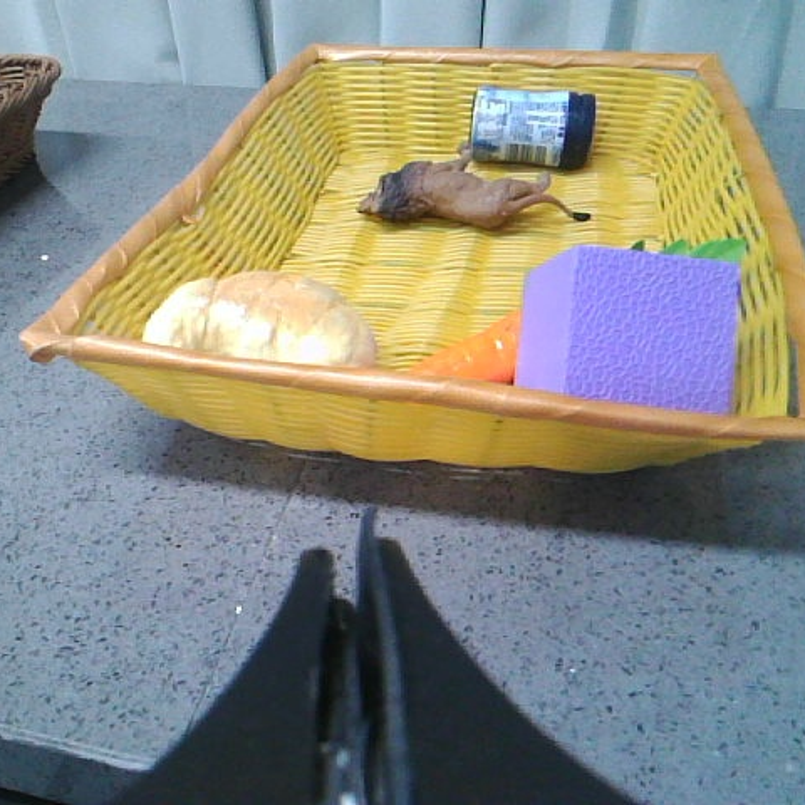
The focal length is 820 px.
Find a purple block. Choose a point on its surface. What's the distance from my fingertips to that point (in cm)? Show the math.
Where the fingertips would meet: at (357, 609), depth ≈ 11.7 cm
Purple block: at (628, 326), depth ≈ 29.2 cm
Ahead = object depth - fingertip depth = 29.2 - 11.7 = 17.5 cm
Right of the fingertips ≈ 9.9 cm
Down from the fingertips ≈ -5.2 cm
Total distance = √(ahead² + right² + down²) = √(17.5² + 9.9² + (-5.2)²) = 20.8 cm
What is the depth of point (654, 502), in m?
0.330
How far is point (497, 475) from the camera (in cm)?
34.5
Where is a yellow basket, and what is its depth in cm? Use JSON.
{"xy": [680, 168], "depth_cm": 50.8}
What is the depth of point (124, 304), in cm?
36.3
